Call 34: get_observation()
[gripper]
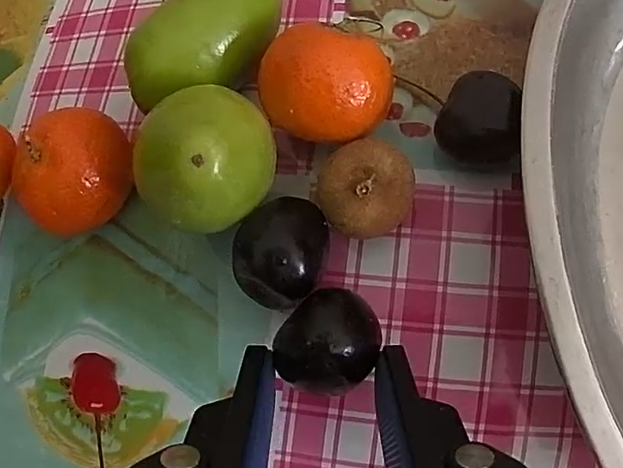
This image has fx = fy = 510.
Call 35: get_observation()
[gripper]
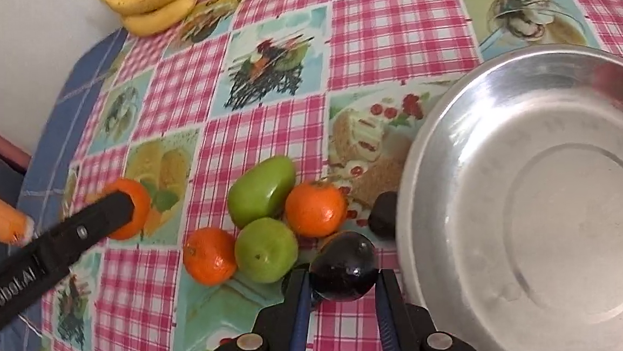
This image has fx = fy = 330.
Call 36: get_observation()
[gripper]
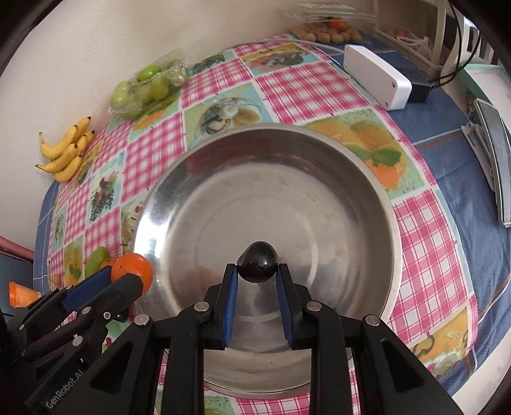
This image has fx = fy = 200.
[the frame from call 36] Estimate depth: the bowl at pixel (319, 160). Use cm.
The camera is separated from the bowl at pixel (319, 160) by 16.3 cm.
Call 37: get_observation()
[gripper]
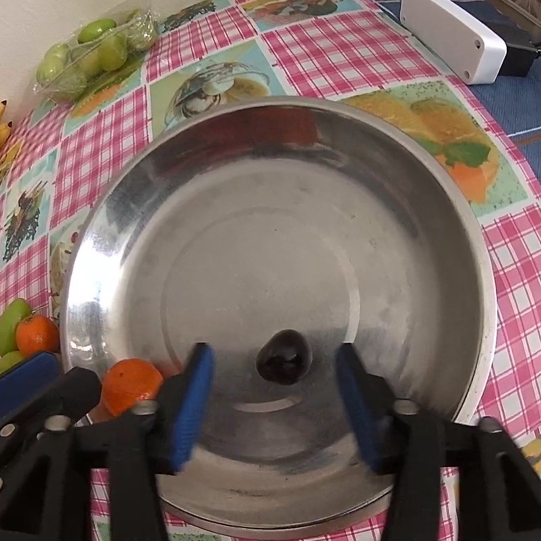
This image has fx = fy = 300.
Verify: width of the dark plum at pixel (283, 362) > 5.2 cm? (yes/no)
no
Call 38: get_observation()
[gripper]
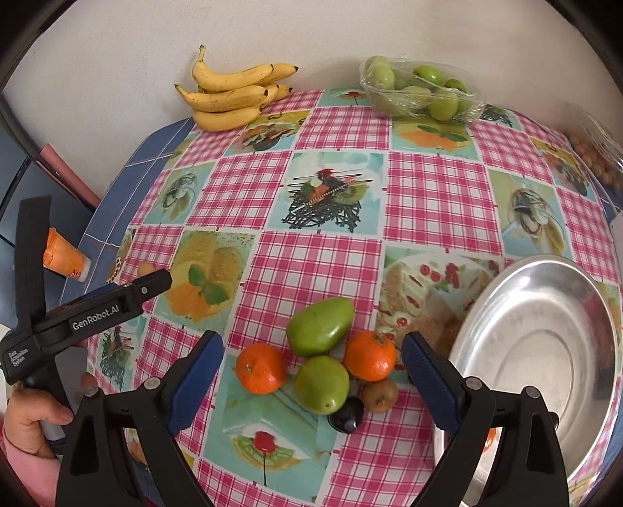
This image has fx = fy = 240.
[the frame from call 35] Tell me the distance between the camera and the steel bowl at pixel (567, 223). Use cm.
The scene depth at the steel bowl at pixel (567, 223) is 16.7 cm.
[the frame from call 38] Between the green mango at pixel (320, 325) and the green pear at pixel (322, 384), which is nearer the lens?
The green pear at pixel (322, 384) and the green mango at pixel (320, 325) differ in depth, and the closer of them is the green pear.
